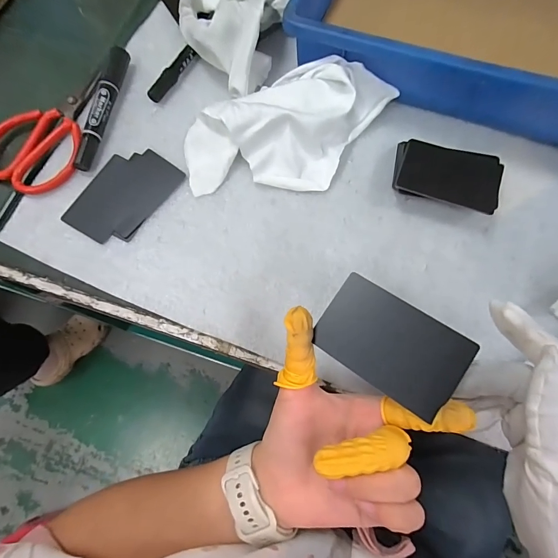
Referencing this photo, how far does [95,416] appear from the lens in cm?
101.2

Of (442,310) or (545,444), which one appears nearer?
(545,444)

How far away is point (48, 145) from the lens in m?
0.356

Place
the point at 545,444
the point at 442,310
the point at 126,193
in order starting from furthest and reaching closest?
the point at 126,193 → the point at 442,310 → the point at 545,444

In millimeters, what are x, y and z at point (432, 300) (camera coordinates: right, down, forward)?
(134, 19, 308)

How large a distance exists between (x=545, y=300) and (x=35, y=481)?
1216mm

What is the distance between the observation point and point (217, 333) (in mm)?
302

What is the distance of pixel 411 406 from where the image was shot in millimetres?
202

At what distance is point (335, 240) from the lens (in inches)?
12.88

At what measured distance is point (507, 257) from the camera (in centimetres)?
31.6

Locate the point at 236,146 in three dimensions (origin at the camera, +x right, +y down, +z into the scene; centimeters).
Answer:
(-4.1, -12.7, 33.9)

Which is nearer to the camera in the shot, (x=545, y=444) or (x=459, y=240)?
(x=545, y=444)

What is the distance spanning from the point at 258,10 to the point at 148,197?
0.666 ft

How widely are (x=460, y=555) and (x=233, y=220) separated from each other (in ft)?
1.323

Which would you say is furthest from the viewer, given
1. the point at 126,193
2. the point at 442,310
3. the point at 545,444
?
the point at 126,193

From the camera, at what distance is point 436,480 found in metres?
0.384

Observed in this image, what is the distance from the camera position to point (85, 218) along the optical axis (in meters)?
0.337

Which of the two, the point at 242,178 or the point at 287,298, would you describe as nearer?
the point at 287,298

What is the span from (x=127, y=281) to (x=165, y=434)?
2.708ft

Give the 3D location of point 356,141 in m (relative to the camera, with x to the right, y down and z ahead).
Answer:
(0.078, -0.138, 0.355)

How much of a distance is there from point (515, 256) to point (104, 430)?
1083 mm

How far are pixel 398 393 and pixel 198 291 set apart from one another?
18.5 centimetres

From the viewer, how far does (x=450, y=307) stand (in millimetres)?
306
